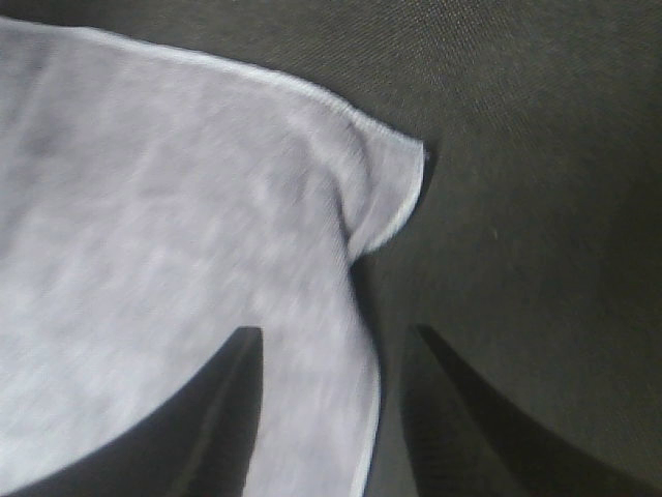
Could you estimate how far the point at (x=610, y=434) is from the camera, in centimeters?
about 22.6 cm

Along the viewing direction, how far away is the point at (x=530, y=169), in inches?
about 9.2 in

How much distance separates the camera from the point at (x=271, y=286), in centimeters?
about 25.0 cm

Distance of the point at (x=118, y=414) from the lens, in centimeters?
about 26.1 cm

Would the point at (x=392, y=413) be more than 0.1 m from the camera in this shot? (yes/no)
yes

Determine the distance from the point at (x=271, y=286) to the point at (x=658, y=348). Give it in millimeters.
about 173 mm

